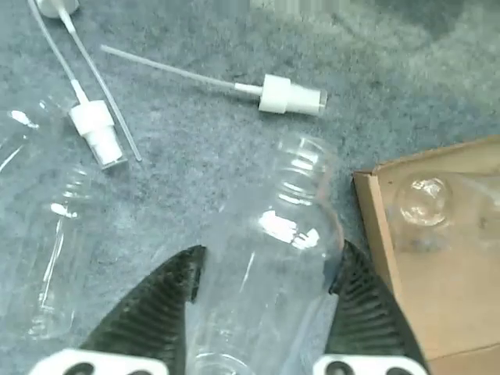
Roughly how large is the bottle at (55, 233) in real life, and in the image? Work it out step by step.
True span ≈ 12.0 cm
Edge pixels: (40, 338), (65, 174)
Span in the image = √((65 - 40)² + (338 - 174)²) = 166 px
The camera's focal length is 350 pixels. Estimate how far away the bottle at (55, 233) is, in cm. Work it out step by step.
Depth = focal length · true span / span in the image = 350 · 12.0 / 166 = 25.3 cm
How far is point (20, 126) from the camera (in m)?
0.236
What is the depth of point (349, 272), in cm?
11.1
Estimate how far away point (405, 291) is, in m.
0.246
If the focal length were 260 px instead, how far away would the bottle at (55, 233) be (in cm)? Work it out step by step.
Depth = focal length · true span / span in the image = 260 · 12.0 / 166 = 18.8 cm
